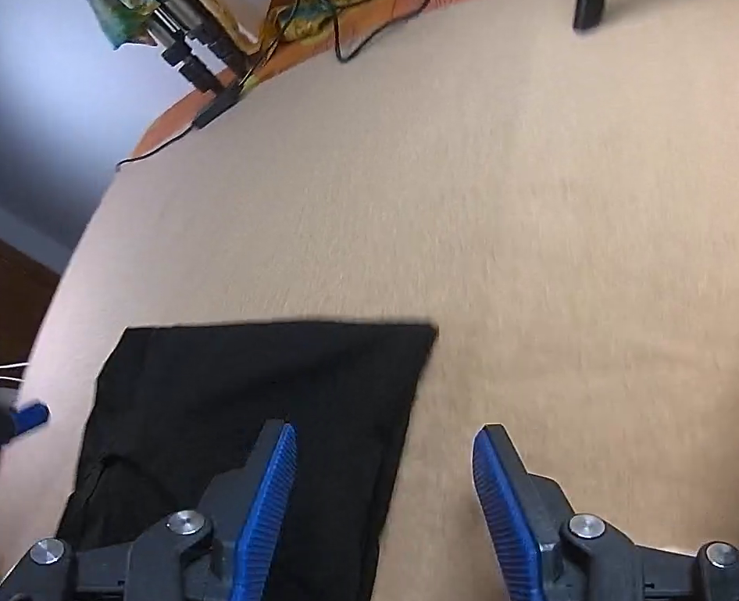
[request] From where the camera sits, does point <691, 255> lie nearer than point <33, 225>? Return JSON.
[reply] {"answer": true}
[request] Range to point <600, 498>? (Unit: millimeters) Return JSON.
[reply] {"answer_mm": 128}
[request] Give me the direct distance from point <600, 498> to point <489, 163>. (Unit: millimeters) Return JSON.
[reply] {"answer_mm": 158}
[request] depth check: point <489, 163> vs point <23, 115>, which is farther
Return JSON.
[reply] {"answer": "point <23, 115>"}
